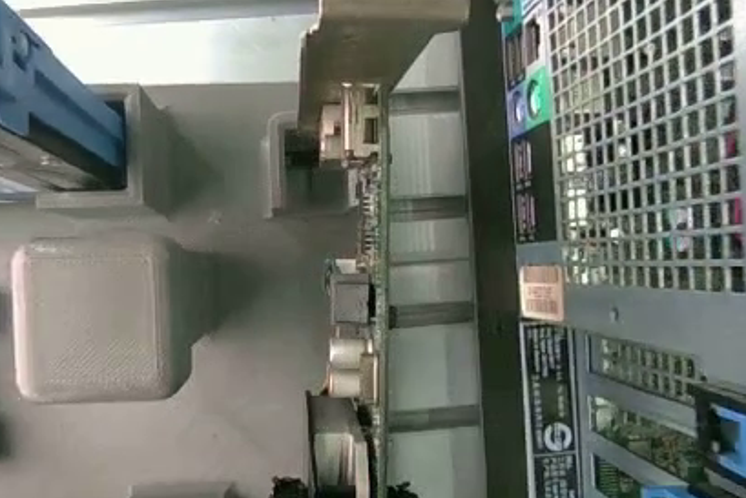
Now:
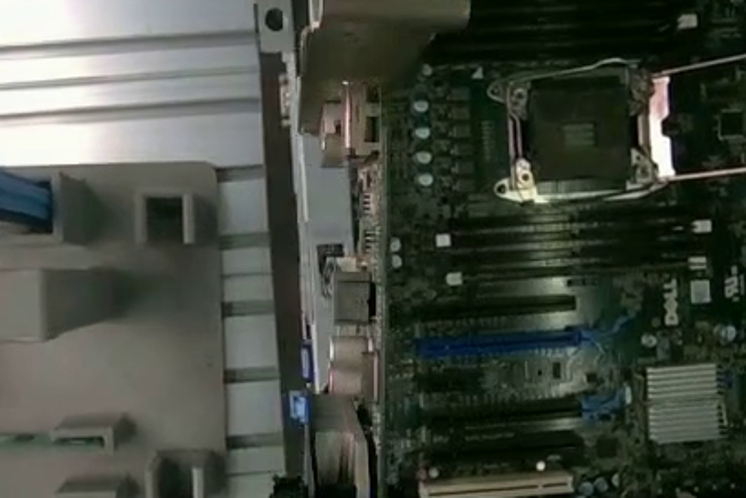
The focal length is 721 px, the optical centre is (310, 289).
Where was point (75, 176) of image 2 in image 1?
[160, 103]
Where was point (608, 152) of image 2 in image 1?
out of view
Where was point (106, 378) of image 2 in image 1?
[202, 427]
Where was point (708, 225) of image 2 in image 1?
out of view
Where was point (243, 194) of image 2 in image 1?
[419, 135]
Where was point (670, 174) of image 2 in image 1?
out of view
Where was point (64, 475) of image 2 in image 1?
out of view
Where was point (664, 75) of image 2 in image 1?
out of view
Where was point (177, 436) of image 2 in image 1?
out of view
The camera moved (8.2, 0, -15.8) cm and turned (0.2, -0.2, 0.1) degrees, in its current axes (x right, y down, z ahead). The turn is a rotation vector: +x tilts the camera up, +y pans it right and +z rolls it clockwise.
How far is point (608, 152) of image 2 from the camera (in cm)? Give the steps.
In image 1: out of view, so can't triangulate
Depth ~ 41.2 cm
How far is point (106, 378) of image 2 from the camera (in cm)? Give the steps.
In image 1: (202, 427)
Lens distortion: small
Corrected for the turn = (202, 427) rotated by (-0.2, 0.2, -0.1) degrees = (205, 430)
Parallax in x = 205 - 106 = 99 px
Pixels from centre = 205 - 310 = -105 px
Depth = (focal length * move right - pixels from centre * move ahead) / parallax = (721 * 8.2 - (-105) * (-15.8)) / 99 = (5912.2 - 1659) / 99 = 4253.2 / 99 = 43.0 cm
